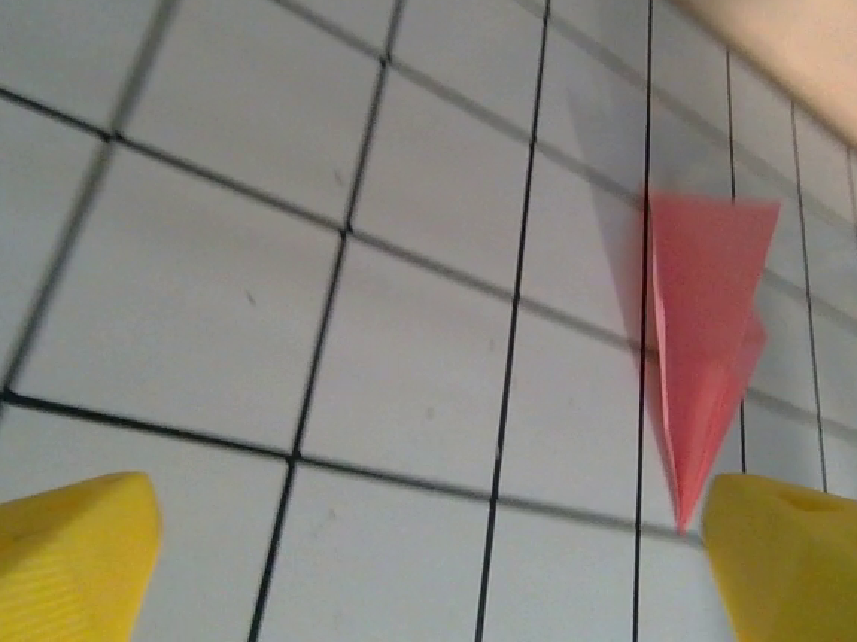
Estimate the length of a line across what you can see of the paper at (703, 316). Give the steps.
Real size ≈ 20.0 cm
Opposite edges: (685, 528), (714, 200)
Size in pixels = √((714 - 685)² + (528 - 200)²) = 329 px
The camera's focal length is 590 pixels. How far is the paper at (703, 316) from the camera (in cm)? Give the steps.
Depth = focal length × real size / size in pixels = 590 × 20.0 / 329 = 35.9 cm
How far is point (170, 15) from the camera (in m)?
0.246
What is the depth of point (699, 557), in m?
0.336
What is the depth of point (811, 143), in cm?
55.2
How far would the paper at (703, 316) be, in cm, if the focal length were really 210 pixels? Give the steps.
Depth = focal length × real size / size in pixels = 210 × 20.0 / 329 = 12.8 cm
